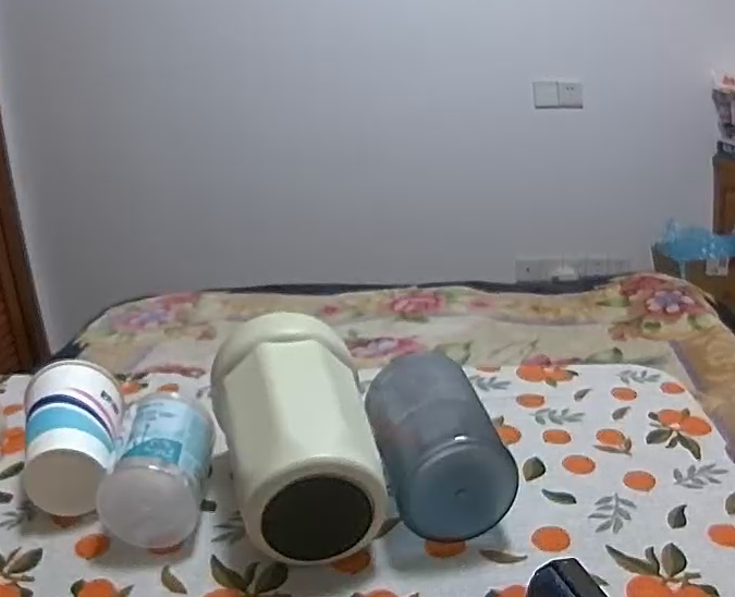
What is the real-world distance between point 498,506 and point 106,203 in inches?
91.55

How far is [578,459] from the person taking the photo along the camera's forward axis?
1.293ft

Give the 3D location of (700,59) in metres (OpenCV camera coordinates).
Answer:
(1.211, -0.859, 2.078)

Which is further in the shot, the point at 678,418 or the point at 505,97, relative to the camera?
the point at 505,97

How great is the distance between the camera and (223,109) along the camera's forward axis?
2232mm

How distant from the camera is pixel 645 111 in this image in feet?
7.073

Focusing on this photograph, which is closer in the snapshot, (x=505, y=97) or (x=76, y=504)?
(x=76, y=504)

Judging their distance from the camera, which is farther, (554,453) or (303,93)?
(303,93)

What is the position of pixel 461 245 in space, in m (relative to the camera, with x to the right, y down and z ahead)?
(0.331, -0.187, 2.345)

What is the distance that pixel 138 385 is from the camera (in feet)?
1.716

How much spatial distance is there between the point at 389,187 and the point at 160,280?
36.18 inches

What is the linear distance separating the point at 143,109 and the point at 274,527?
222.9cm

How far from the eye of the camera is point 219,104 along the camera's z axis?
222.6cm

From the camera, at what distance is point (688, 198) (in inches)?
87.94

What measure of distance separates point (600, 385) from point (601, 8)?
200.2 centimetres

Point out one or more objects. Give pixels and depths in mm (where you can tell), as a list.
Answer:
- blue-grey cup (439, 445): 316 mm
- floral bed cover (488, 308): 1447 mm
- big cream tumbler (297, 445): 296 mm
- clear plastic cup (158, 472)

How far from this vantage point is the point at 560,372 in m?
0.513

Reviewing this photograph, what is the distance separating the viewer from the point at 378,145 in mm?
2252
